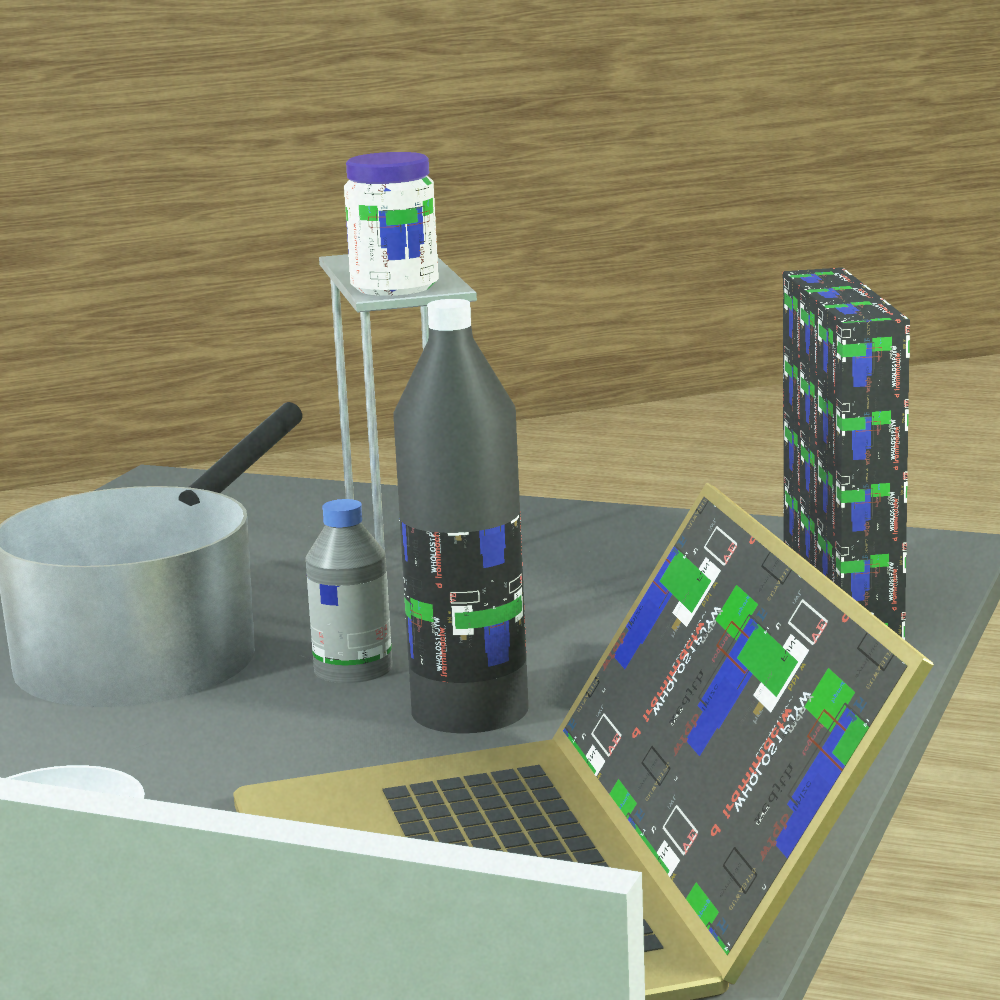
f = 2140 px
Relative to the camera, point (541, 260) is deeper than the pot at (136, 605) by 3.44 metres.
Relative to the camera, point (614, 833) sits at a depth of 1.38 metres.
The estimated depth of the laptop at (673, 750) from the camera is 1.37 metres.
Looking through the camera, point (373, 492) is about 1.71 metres away.
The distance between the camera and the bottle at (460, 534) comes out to 1.52 metres.
